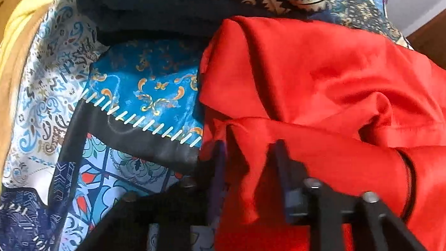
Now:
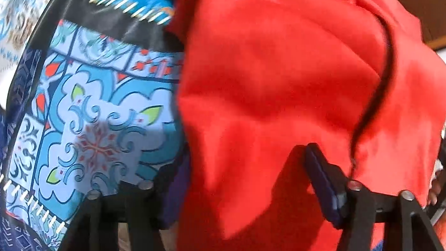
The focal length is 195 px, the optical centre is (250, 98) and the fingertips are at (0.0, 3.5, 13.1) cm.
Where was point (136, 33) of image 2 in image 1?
[168, 154]
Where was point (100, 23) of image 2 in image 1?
[130, 145]
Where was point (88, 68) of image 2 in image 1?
[125, 185]
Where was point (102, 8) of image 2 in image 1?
[130, 128]
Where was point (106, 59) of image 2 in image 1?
[142, 178]
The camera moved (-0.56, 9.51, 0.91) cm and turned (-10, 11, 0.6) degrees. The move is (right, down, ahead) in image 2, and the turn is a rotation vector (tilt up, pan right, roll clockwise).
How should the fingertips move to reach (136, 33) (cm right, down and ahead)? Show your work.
In image 1: (168, 154)
Lens distortion: too large to triangulate
Depth ≈ 16.2 cm
Right of the camera ≈ -11.3 cm
Down from the camera ≈ -6.4 cm
Offset = (right, down, depth) − fingertips = (-11.3, -6.4, 16.2) − (0.0, 3.5, 13.1) = (-11.3, -9.9, 3.1) cm
Between the fingers? no
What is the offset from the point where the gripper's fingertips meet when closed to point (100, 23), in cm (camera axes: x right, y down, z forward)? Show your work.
In image 1: (130, 145)
Lens distortion: too large to triangulate
Depth ≈ 14.4 cm
Right of the camera ≈ -15.3 cm
Down from the camera ≈ -7.6 cm
Offset = (right, down, depth) − fingertips = (-15.3, -7.6, 14.4) − (0.0, 3.5, 13.1) = (-15.3, -11.1, 1.3) cm
Between the fingers? no
